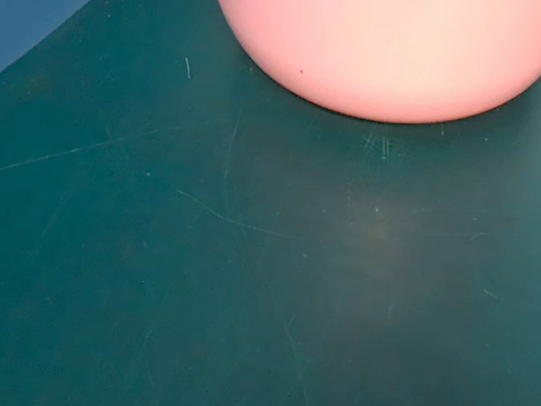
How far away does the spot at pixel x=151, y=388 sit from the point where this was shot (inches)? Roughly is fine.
About 6 in.
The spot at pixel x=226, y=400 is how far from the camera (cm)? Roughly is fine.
About 16 cm.
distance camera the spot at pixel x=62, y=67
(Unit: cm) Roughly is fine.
About 25 cm.
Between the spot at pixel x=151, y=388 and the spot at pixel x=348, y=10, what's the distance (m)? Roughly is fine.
About 0.13 m.
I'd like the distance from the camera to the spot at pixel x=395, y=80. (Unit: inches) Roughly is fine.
About 8 in.
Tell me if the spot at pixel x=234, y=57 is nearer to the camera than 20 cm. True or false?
False.
